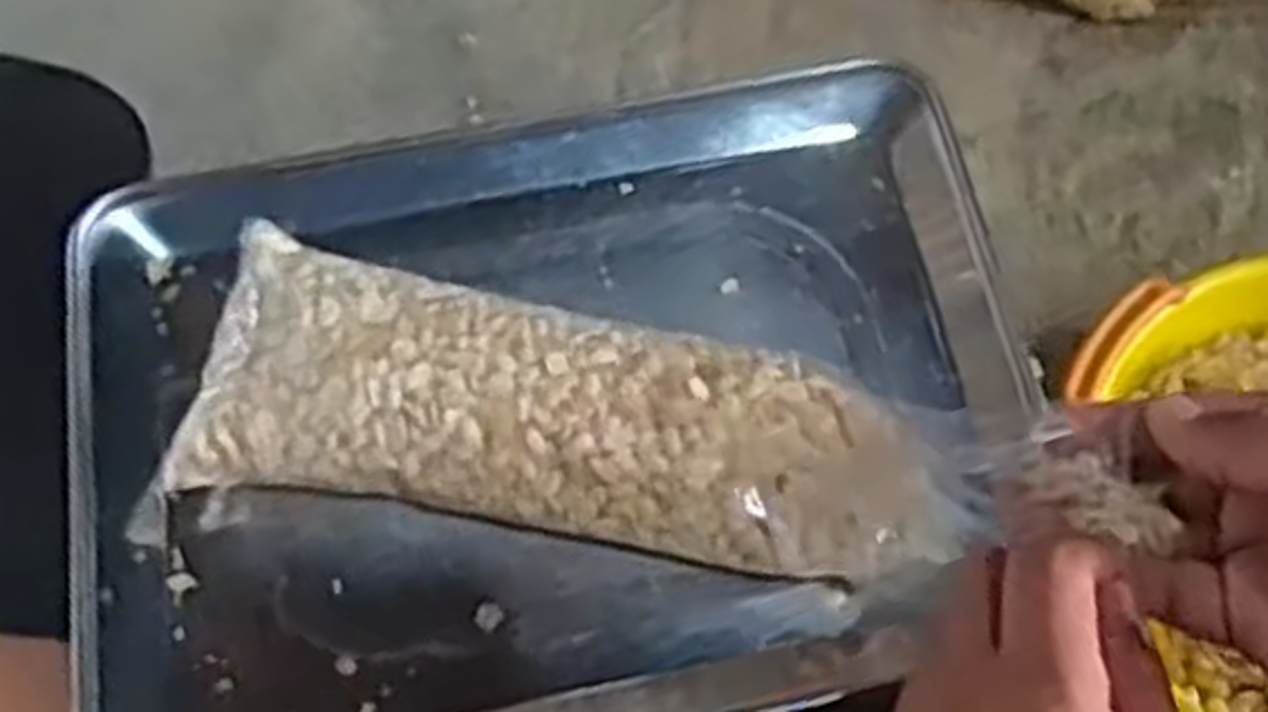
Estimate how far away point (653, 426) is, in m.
0.480
